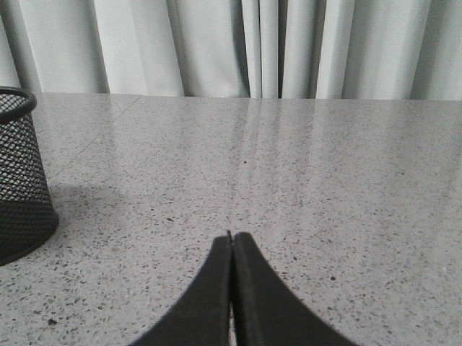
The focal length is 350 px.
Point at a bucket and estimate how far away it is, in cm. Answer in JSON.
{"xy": [19, 172], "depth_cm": 22.6}
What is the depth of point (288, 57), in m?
0.615
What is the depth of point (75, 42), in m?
0.595
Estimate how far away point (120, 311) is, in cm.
19.7
